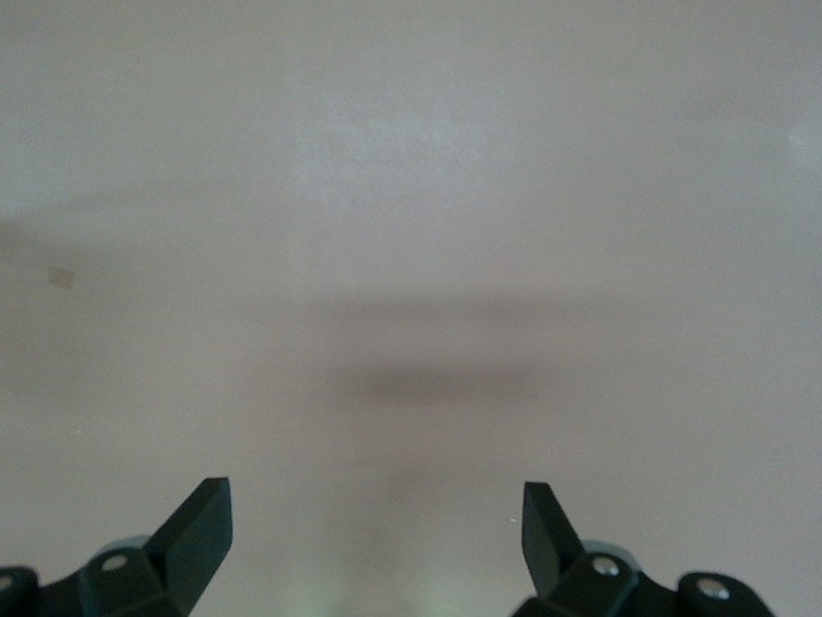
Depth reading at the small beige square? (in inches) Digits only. 22.9
